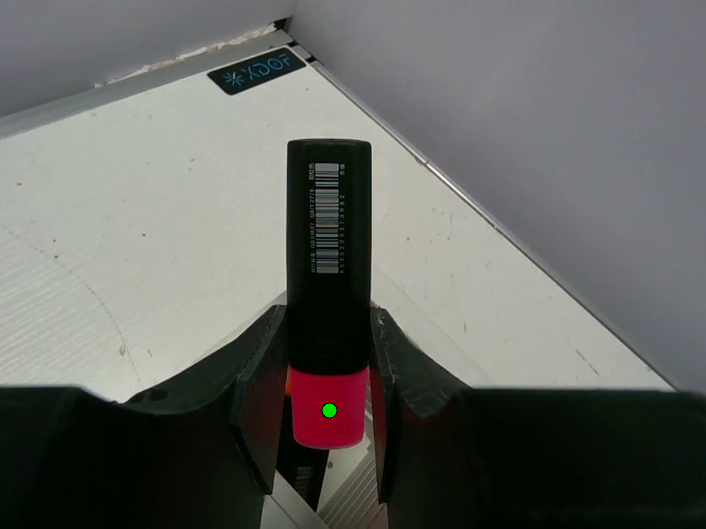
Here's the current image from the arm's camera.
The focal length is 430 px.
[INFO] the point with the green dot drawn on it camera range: 14 cm
